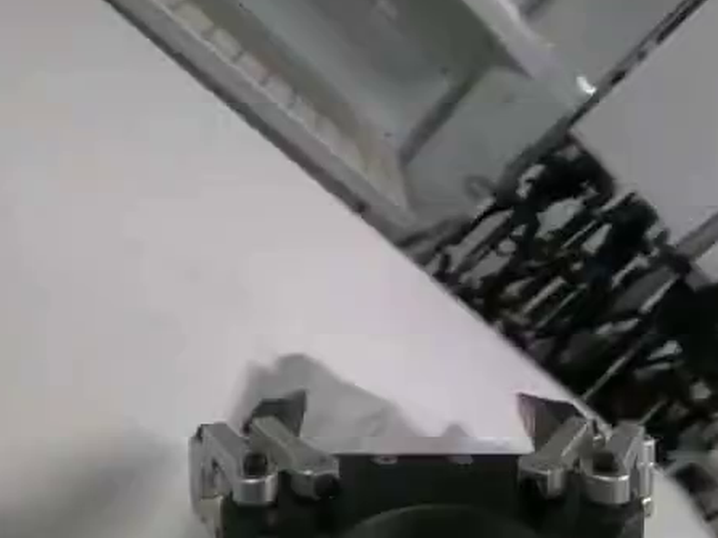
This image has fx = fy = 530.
Which one is less deep in the scene, the spot at pixel 106,386 or the spot at pixel 513,304? -> the spot at pixel 106,386
what is distance between the spot at pixel 513,304 and the spot at pixel 190,63
A rough figure will do. -> about 0.9 m
What's nearer the camera in this picture, the spot at pixel 190,63 or the spot at pixel 622,355? -> the spot at pixel 190,63
